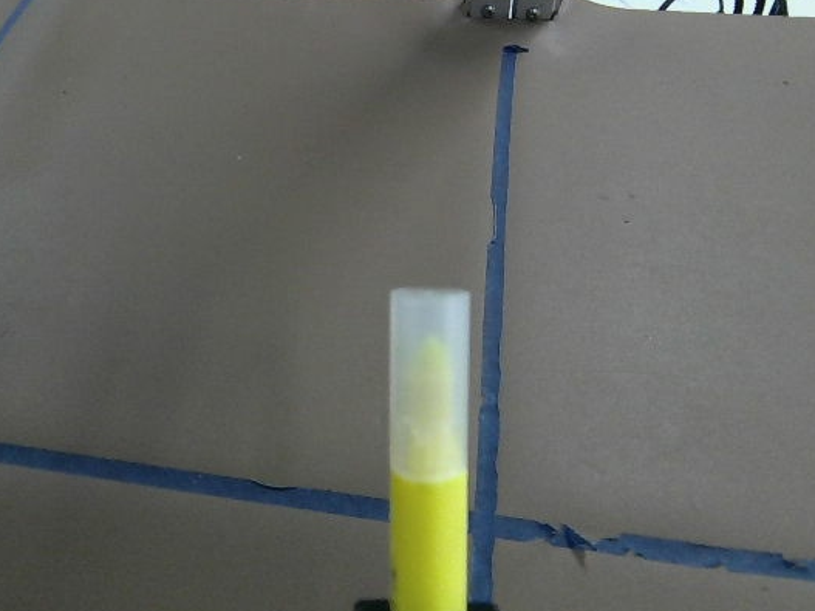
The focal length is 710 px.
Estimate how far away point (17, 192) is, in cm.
46.2
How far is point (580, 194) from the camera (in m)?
0.43
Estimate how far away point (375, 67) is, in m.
0.52
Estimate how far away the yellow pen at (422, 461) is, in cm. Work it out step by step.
Real span: about 1.3 cm
Edge pixels: (390, 461), (466, 461)
Span in the image = 466 - 390 = 76 px
Distance from the camera = focal length * real span / span in the image = 710 * 1.3 / 76 = 12.1 cm
